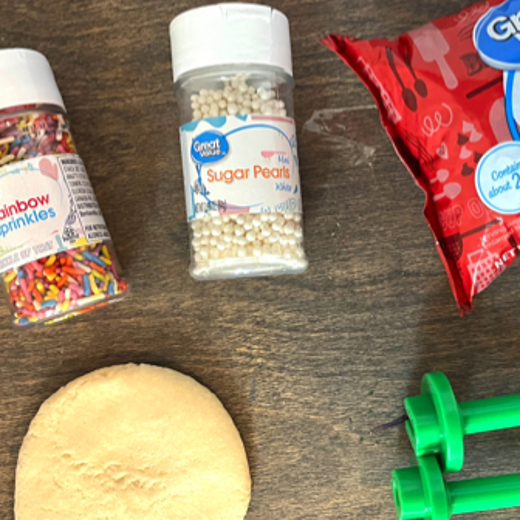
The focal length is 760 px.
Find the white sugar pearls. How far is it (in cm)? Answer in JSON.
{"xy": [239, 140], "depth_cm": 26.9}
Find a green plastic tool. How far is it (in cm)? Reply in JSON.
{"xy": [517, 489], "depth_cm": 27.9}
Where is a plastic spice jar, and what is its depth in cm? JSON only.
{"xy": [27, 183], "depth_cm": 27.1}
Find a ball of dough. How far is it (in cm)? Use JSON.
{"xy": [132, 486], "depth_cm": 30.2}
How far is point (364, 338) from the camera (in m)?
0.31
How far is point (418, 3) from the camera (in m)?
0.31
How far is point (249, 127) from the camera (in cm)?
27.0
